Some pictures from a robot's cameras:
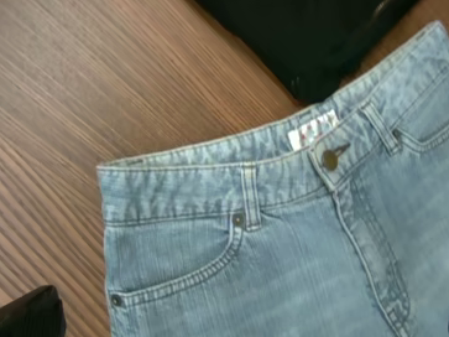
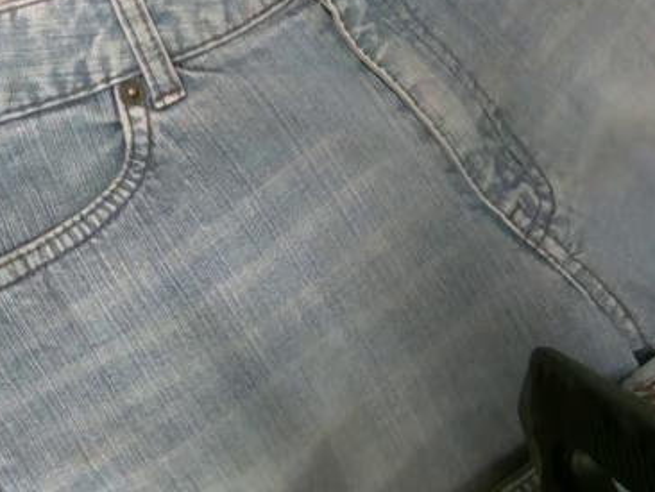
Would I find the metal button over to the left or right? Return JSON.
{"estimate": "left"}
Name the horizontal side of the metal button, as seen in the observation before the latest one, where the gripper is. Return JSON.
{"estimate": "left"}
